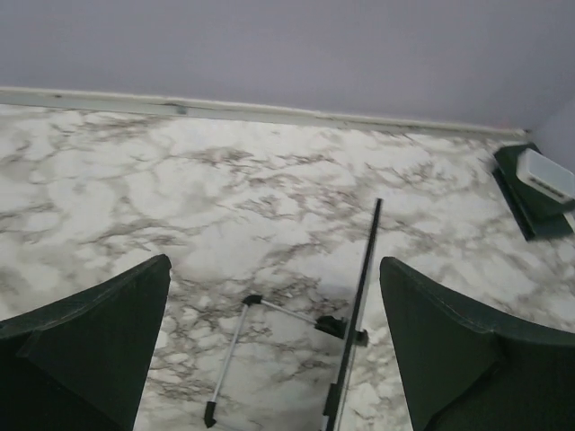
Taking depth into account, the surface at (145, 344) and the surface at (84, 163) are 446 millimeters apart.
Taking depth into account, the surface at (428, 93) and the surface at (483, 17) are 161 millimeters apart.
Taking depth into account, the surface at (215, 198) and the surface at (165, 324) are 187 millimeters apart.
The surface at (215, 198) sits 514 millimeters from the camera.
